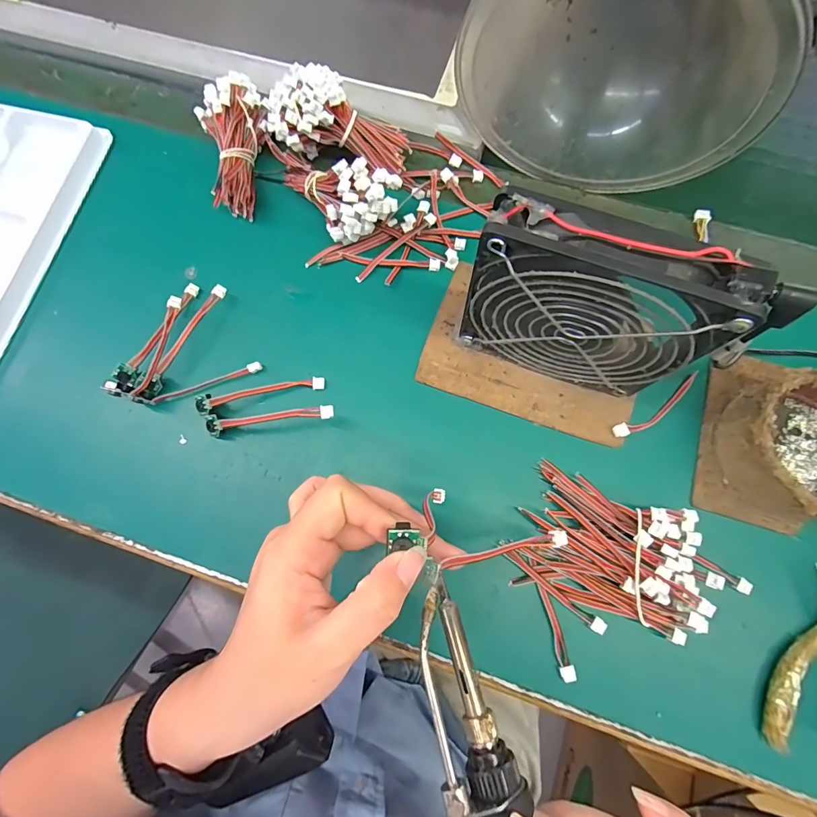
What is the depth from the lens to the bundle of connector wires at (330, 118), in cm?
31.1
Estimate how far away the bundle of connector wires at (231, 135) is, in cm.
31.5
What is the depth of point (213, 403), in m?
0.28
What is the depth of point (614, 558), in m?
0.23
